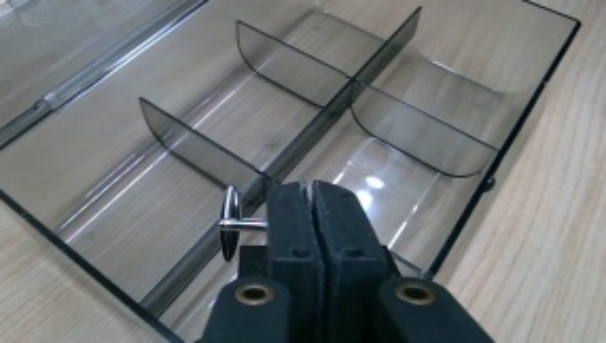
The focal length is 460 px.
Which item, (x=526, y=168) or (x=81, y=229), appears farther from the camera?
(x=526, y=168)

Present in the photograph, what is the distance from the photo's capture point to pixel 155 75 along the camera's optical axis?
17.6cm

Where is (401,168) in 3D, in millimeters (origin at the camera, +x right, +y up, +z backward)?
(40, 1, -193)

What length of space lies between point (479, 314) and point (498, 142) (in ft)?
0.266

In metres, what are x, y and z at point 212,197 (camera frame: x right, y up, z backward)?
(-0.035, -0.010, -0.177)

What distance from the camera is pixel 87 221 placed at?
0.164m

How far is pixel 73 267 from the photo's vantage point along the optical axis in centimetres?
15.5

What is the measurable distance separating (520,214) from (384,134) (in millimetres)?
62

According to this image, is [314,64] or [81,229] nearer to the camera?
[81,229]

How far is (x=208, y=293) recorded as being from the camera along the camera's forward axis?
0.152 m

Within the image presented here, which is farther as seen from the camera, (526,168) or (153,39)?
(526,168)

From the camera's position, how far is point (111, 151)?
0.174m

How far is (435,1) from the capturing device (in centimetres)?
21.3

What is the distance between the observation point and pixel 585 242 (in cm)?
18.2

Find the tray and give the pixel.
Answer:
(405,47)

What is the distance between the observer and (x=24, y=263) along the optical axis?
6.09 inches

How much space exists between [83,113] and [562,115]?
20.5cm

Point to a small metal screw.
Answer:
(236,223)

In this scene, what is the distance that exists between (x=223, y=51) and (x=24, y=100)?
0.093 m
